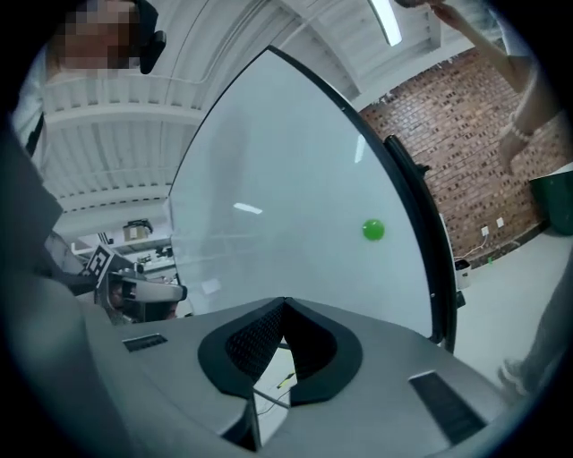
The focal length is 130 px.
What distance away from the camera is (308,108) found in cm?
20.7

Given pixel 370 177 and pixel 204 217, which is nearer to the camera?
pixel 370 177

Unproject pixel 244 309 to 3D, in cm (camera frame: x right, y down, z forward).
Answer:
(-3.0, 5.9, 8.5)

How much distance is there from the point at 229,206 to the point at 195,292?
60.2 cm

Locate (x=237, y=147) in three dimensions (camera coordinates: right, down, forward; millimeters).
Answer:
(-138, -227, 335)

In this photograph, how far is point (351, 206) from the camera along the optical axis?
0.615ft

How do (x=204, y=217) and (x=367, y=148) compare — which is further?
(x=204, y=217)

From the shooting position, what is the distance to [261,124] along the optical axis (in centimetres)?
27.8

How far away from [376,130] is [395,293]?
2.216 m

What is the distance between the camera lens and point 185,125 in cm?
129.2

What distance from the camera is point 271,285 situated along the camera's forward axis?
295mm

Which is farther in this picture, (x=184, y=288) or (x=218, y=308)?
(x=218, y=308)

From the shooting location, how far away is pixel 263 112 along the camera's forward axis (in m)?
0.273

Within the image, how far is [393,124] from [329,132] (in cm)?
211.0

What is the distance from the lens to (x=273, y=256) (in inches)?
11.20

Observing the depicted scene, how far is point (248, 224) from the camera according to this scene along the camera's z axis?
0.324 meters

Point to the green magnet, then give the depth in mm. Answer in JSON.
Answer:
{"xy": [373, 230], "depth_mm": 171}

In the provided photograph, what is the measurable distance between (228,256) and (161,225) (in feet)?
9.925
